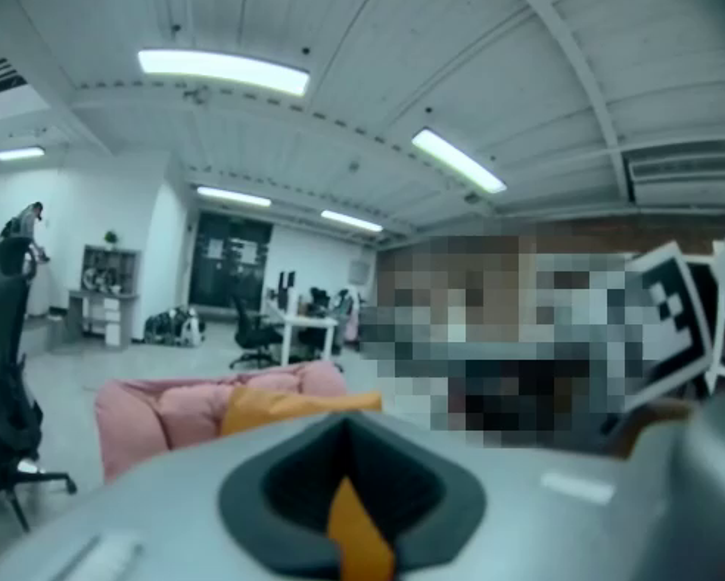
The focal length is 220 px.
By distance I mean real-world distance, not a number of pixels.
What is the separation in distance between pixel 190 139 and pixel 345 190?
2504 mm

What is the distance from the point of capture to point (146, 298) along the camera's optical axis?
2.277 meters

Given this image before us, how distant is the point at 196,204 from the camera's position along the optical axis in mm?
3892

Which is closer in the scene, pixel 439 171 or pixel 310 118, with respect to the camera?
pixel 310 118

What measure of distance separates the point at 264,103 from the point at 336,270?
3619 mm

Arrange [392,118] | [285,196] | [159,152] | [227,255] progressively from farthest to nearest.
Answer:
[227,255] > [285,196] > [159,152] > [392,118]

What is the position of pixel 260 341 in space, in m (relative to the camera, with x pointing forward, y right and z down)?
(2.312, -1.158, 0.574)

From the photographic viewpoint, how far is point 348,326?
9.184 feet

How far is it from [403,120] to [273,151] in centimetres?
174.5

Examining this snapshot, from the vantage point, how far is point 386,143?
7.578 feet

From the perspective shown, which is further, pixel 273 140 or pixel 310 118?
pixel 273 140

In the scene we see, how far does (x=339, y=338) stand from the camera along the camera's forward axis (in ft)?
8.497

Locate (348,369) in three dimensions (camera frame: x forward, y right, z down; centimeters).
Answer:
(306.3, -19.2, 113.7)

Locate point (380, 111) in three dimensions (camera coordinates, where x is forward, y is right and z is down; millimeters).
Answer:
(1813, 202, -1708)

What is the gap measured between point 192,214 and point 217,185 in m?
1.360

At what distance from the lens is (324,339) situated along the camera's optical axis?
269.4cm

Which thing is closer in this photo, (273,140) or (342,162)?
(273,140)

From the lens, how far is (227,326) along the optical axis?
4.037m

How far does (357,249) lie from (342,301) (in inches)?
106.81

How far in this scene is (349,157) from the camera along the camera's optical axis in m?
2.675

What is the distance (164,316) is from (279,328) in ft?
6.114

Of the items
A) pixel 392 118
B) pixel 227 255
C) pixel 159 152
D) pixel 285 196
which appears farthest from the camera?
pixel 227 255

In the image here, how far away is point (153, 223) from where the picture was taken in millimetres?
2238
